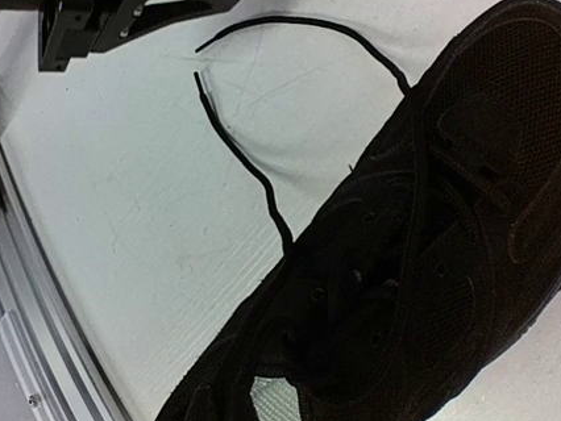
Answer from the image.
Q: Of point (115, 125) and point (293, 175), which is a longer way from the camera?
A: Point (115, 125) is deeper.
Q: Let me know the depth of point (448, 420).
A: Somewhere near 0.200m.
Q: Along the viewing direction, how far away is point (274, 165)?
A: Estimated at 0.260m.
